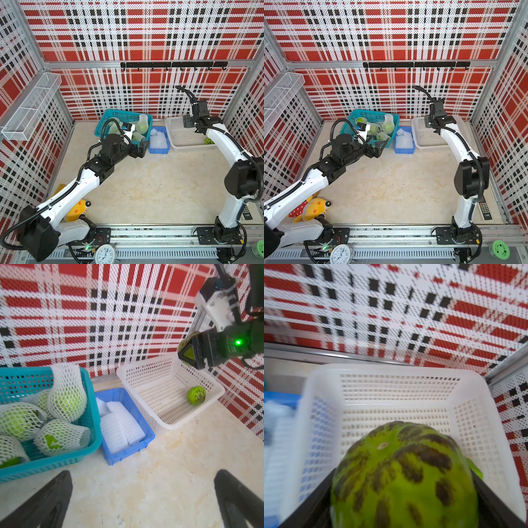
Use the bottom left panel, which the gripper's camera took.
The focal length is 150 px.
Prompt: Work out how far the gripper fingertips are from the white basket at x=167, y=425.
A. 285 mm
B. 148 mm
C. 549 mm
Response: A

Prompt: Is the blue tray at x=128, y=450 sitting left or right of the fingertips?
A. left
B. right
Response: A

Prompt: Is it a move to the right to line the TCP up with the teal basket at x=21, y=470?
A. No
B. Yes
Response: A

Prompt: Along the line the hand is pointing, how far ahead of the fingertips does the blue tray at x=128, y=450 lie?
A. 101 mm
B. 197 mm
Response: B

